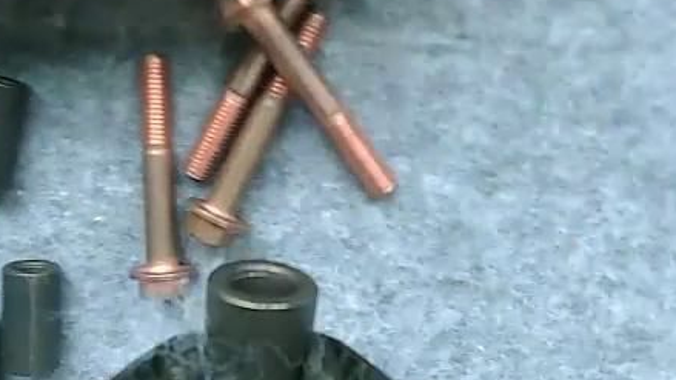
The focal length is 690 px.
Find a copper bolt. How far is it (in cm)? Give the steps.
Position in the image: (163, 277)
Opposite edges: (161, 57), (161, 297)
Apparent size = 297 - 57 = 240 px
Physical size ≈ 7.3 cm
Distance from the camera = focal length × physical size / apparent size = 690 × 7.3 / 240 = 21.0 cm
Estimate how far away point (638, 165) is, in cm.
20.0
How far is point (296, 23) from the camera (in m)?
0.199
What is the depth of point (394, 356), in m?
0.220
